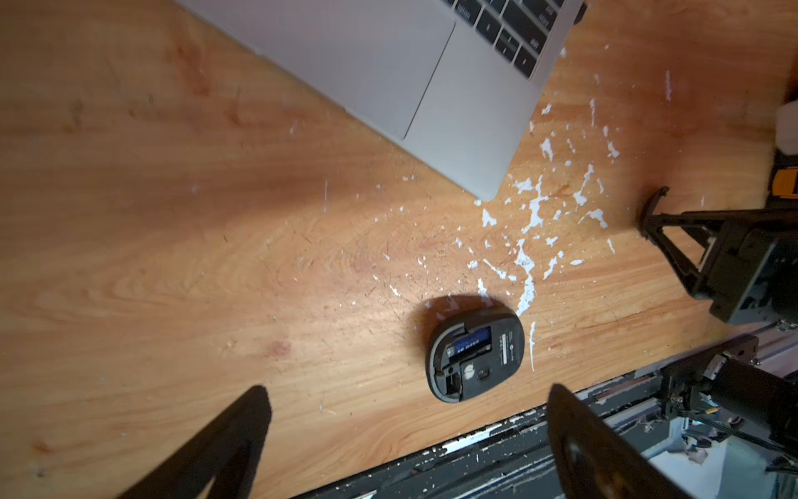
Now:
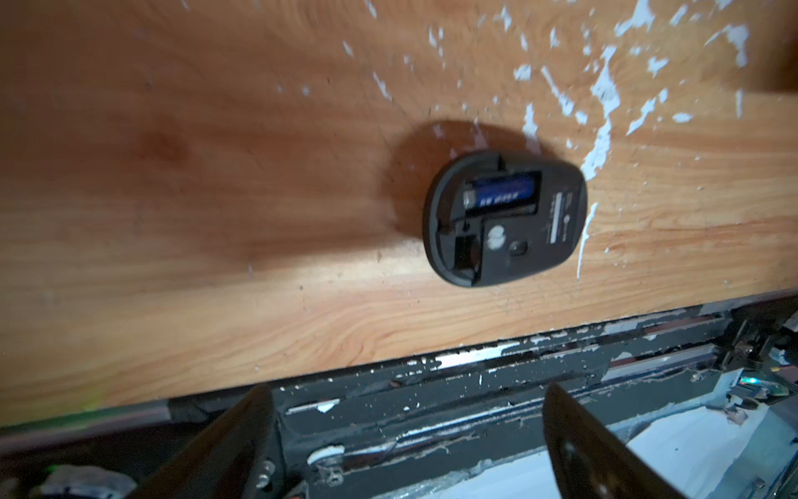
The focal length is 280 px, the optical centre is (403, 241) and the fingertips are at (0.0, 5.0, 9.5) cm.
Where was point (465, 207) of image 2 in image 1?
[449, 356]
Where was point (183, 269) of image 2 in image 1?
[282, 416]
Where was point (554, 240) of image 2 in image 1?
[506, 361]
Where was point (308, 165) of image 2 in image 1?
[355, 340]
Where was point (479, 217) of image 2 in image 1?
[457, 362]
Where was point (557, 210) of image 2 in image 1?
[504, 344]
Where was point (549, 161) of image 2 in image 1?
[494, 318]
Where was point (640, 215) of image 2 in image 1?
[566, 322]
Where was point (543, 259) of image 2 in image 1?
[501, 374]
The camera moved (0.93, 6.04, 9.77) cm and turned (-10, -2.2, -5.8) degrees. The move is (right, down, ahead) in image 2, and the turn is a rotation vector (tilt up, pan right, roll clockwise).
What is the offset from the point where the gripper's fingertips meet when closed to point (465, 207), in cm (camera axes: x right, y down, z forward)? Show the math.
In image 1: (449, 356)
Lens distortion: small, but non-square pixels can throw off triangulation
Depth ≈ 12.3 cm
Right of the camera = (x − centre x) × depth ÷ focal length = (465 − 403) × 12.3 ÷ 280 = 2.7 cm
Down from the camera = (y − centre y) × depth ÷ focal length = (207 − 241) × 12.3 ÷ 280 = -1.5 cm
Offset = (right, down, depth) − fingertips = (2.7, -1.5, 12.3) − (0.0, 5.0, 9.5) = (2.7, -6.5, 2.8) cm
Between the fingers? no
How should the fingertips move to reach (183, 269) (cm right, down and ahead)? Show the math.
In image 1: (282, 416)
Lens distortion: small
Corrected for the turn = (282, 416) rotated by (10, 2.2, 5.8) degrees = (291, 341)
Parallax in x = 291 − 183 = 108 px
Pixels from centre = 291 − 403 = -112 px
Depth = (focal length × move right − pixels from centre × move ahead) ÷ parallax = (280 × 0.93 − (-112) × 9.77) ÷ 108 = (260.4 − (-1094.24)) ÷ 108 = 1354.64 ÷ 108 = 12.5 cm
Right of the camera = (x − centre x) × depth ÷ focal length = (183 − 403) × 12.5 ÷ 280 = -9.8 cm
Down from the camera = (y − centre y) × depth ÷ focal length = (269 − 241) × 12.5 ÷ 280 = 1.2 cm
Offset = (right, down, depth) − fingertips = (-9.8, 1.2, 12.5) − (0.0, 5.0, 9.5) = (-9.8, -3.8, 3.0) cm
Between the fingers? no
